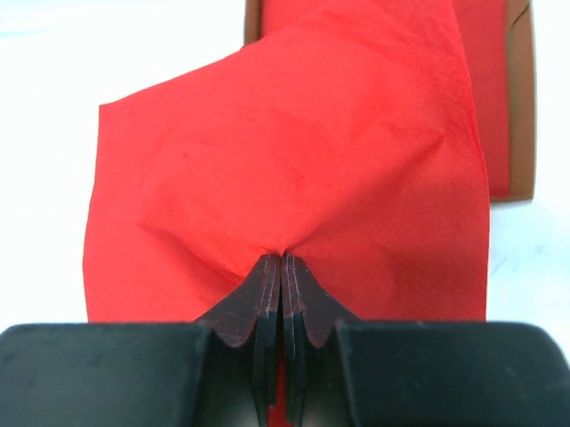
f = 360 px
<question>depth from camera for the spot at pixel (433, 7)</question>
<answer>~176 mm.</answer>
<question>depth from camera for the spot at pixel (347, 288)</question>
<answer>~148 mm.</answer>
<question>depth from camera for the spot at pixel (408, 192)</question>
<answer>~163 mm.</answer>
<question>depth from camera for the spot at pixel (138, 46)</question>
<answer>~369 mm.</answer>
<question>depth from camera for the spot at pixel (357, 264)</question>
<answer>~150 mm.</answer>
